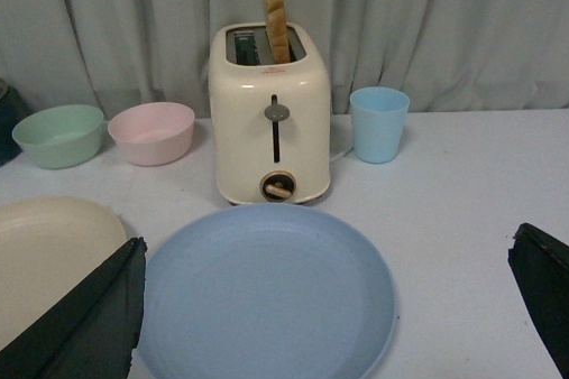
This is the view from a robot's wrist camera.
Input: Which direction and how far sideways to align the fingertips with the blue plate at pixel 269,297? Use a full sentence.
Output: To line the gripper up with the blue plate at pixel 269,297, it needs to move 13 mm left.
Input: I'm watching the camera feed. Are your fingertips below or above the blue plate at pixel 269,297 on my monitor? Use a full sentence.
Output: The fingertips appear above the blue plate at pixel 269,297 in the image.
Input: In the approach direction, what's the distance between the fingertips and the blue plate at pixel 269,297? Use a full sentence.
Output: Looking down the gripper's axis, the fingertips are behind the blue plate at pixel 269,297 by 204 mm.
